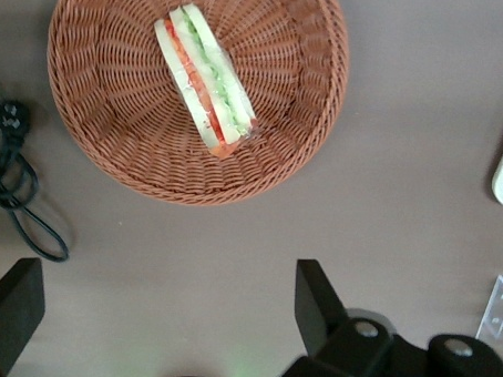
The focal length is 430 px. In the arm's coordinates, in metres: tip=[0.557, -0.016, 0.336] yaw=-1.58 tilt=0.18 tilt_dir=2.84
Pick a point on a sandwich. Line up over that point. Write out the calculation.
Sandwich: at (204, 79)
Where the gripper would land: (202, 100)
Gap right in the picture ~ 0.001 m
Gap up in the picture ~ 0.016 m
Picture right, in the arm's axes = (cos(yaw), sin(yaw)) = (cos(-1.58), sin(-1.58)) = (-0.009, -1.000)
Picture up, in the arm's axes = (-sin(yaw), cos(yaw)) = (1.000, -0.009)
Move = gap right * picture right + gap up * picture up = 0.001 * (-0.009, -1.000) + 0.016 * (1.000, -0.009) = (0.016, -0.001) m
Goal = tip + move = (0.557, -0.016) + (0.016, -0.001) = (0.573, -0.017) m
Distance to move = sqrt(0.016**2 + (-0.001)**2) = 0.016 m
Already lined up (within 0.02 m)? 0.016 < 0.02, so yes
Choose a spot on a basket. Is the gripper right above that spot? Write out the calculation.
Basket: at (96, 54)
Where the gripper would land: (202, 100)
Gap right in the picture ~ -0.118 m
Gap up in the picture ~ 0.025 m
Picture right, in the arm's axes = (cos(yaw), sin(yaw)) = (cos(-1.58), sin(-1.58)) = (-0.009, -1.000)
Picture up, in the arm's axes = (-sin(yaw), cos(yaw)) = (1.000, -0.009)
Move = gap right * picture right + gap up * picture up = -0.118 * (-0.009, -1.000) + 0.025 * (1.000, -0.009) = (0.026, 0.118) m
Goal = tip + move = (0.557, -0.016) + (0.026, 0.118) = (0.583, 0.102) m
Distance to move = sqrt(0.026**2 + 0.118**2) = 0.121 m
Lined up (within 0.02 m)? 0.121 >= 0.02, so no
